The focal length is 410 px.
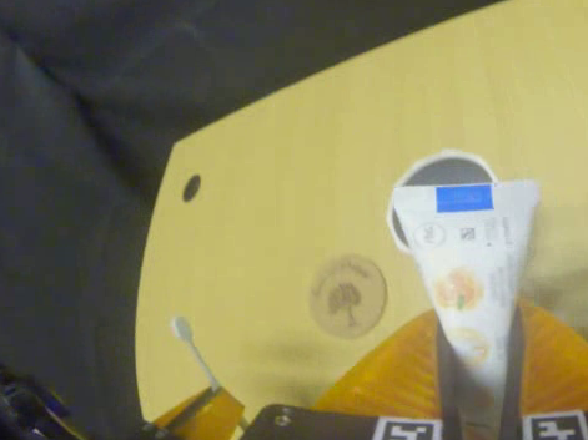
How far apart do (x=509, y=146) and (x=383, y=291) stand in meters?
0.189

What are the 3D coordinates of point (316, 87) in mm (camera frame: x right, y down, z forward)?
(25, -221, 577)

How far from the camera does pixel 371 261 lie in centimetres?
36.7

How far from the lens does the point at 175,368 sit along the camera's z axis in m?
0.529

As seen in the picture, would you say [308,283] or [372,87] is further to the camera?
[372,87]

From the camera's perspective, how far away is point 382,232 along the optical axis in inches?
14.68

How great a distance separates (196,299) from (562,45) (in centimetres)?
57.3

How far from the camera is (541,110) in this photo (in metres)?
0.309

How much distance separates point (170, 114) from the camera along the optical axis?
857mm

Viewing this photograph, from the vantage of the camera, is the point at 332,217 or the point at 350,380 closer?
the point at 350,380

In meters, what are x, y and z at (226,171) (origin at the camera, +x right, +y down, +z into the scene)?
(-0.108, -0.079, 0.621)

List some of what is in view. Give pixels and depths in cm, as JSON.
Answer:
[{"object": "toothpaste", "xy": [468, 262], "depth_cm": 12.5}]

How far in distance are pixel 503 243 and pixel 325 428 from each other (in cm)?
9.0

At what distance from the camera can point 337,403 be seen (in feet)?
0.327

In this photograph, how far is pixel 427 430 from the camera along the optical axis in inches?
3.05

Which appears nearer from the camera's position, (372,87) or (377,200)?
(377,200)

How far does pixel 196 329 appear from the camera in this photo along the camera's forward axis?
507 millimetres
